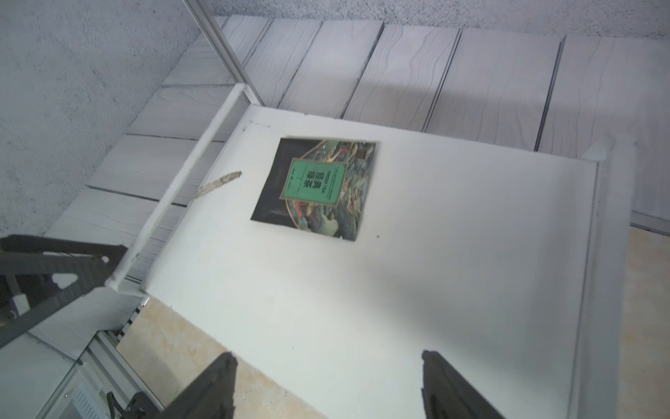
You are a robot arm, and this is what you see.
the green label at (315, 187) position wrt fingertips:
13 mm left / 27 mm up / 117 mm forward.
